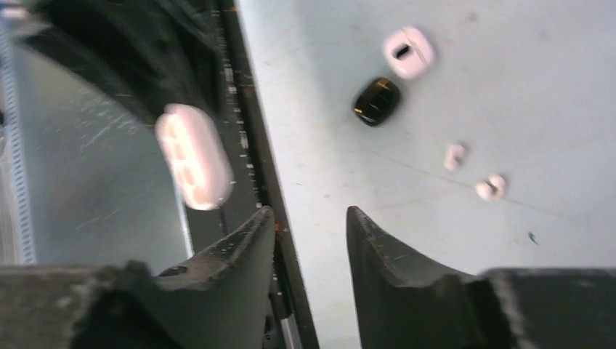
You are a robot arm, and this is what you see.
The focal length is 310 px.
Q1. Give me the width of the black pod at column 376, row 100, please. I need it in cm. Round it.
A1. ~5 centimeters

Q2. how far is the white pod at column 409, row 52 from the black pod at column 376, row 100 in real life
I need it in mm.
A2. ~61 millimeters

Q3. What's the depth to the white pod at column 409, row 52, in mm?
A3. ~335 millimeters

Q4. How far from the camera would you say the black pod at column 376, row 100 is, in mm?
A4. ~344 millimeters

